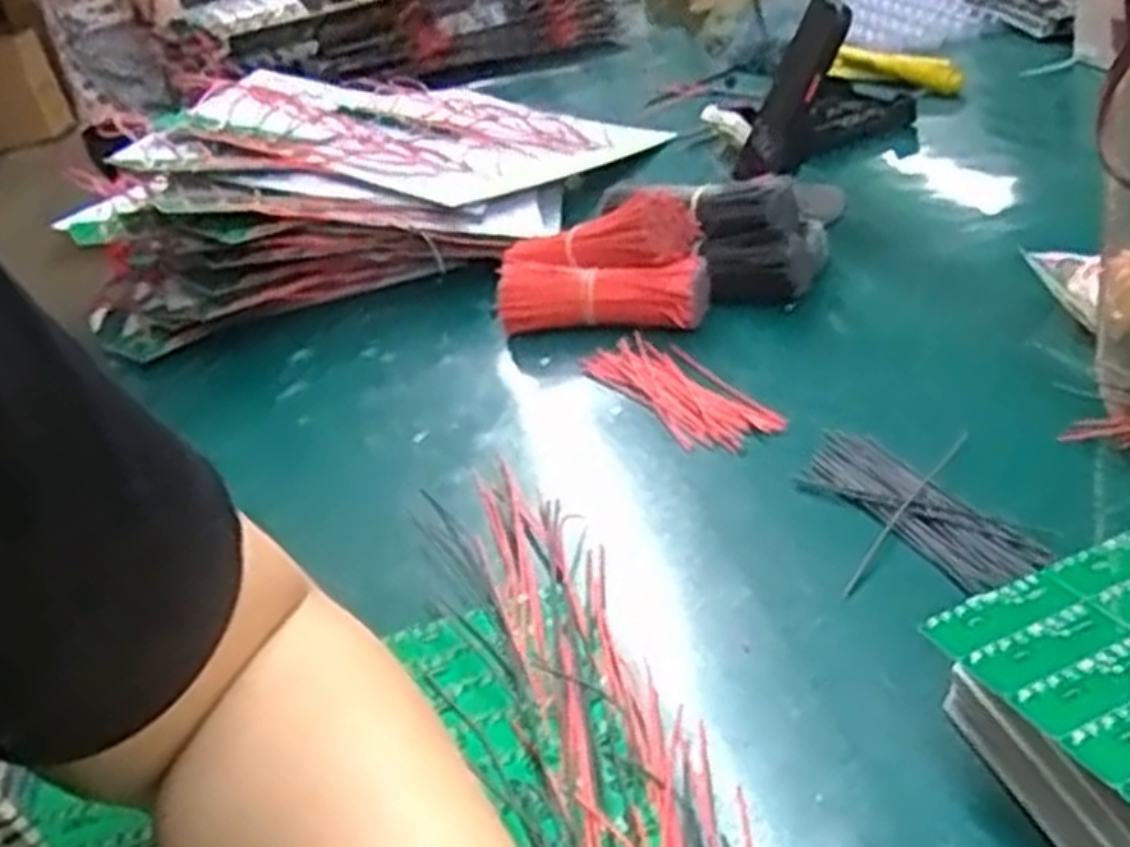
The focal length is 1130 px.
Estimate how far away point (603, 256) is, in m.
0.627
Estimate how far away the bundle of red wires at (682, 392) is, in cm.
57.6
